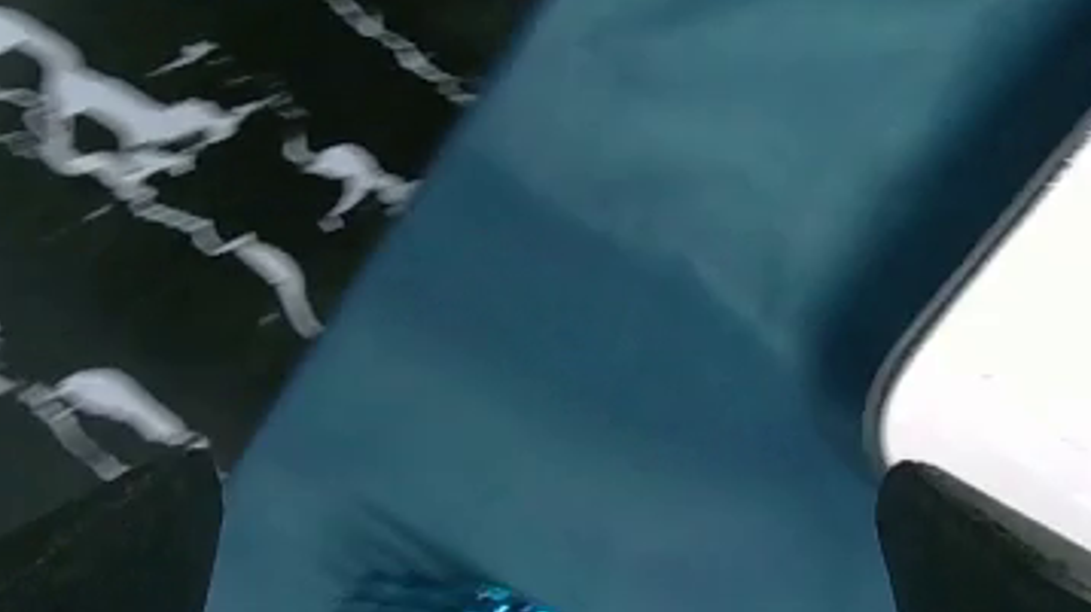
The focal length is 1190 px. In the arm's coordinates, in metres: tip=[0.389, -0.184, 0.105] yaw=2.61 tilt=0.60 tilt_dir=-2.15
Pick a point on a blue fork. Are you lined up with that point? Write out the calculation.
Blue fork: at (422, 601)
Going straight down, the gripper lands at: (539, 314)
Gap right in the picture ≈ -0.025 m
Gap up in the picture ≈ -0.064 m
Picture right, in the arm's axes = (cos(yaw), sin(yaw)) = (cos(2.61), sin(2.61)) = (-0.862, 0.507)
Picture up, in the arm's axes = (-sin(yaw), cos(yaw)) = (-0.507, -0.862)
Move = gap right × picture right + gap up × picture up = -0.025 × (-0.862, 0.507) + (-0.064) × (-0.507, -0.862) = (0.054, 0.042) m
Target = tip + move = (0.389, -0.184) + (0.054, 0.042) = (0.443, -0.142) m
Length of the move = √(0.054² + 0.042²) = 0.068 m
Lined up (within 0.02 m)? 0.068 ≥ 0.02, so no
